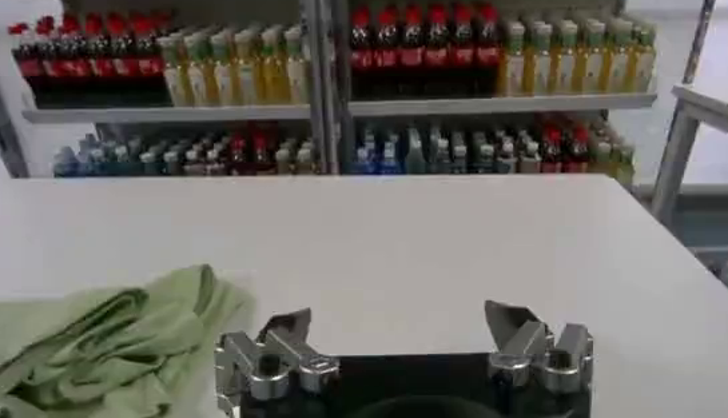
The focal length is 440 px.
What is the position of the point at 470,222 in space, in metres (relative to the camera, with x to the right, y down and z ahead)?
(0.124, 0.016, 0.505)

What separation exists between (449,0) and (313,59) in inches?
22.11

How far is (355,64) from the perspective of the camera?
1.268 meters

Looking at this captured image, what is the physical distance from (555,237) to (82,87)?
4.737ft

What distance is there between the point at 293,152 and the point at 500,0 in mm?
841

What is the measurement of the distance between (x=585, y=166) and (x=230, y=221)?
1.144 metres

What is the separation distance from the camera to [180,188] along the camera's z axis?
63.2cm

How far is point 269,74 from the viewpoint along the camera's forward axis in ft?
4.312

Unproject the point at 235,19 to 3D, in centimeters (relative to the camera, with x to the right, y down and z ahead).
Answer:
(-42.5, -63.0, 151.6)

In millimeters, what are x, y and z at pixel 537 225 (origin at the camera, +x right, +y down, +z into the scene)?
(199, 18, 494)

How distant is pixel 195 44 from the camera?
1305mm

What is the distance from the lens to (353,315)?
37.3cm

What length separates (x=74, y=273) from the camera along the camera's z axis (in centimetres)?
45.5

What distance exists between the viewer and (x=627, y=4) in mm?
1452

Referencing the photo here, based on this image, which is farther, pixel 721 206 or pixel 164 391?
pixel 721 206

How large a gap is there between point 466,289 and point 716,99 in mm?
939

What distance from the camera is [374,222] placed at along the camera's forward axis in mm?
516

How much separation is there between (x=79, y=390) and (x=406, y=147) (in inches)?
47.18

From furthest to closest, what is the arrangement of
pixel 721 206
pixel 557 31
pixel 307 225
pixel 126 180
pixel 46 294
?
pixel 721 206 → pixel 557 31 → pixel 126 180 → pixel 307 225 → pixel 46 294

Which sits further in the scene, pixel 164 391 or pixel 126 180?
pixel 126 180

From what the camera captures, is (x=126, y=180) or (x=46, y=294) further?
(x=126, y=180)

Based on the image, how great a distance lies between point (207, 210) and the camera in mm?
567

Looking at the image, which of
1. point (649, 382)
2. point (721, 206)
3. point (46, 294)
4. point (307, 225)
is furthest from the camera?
point (721, 206)
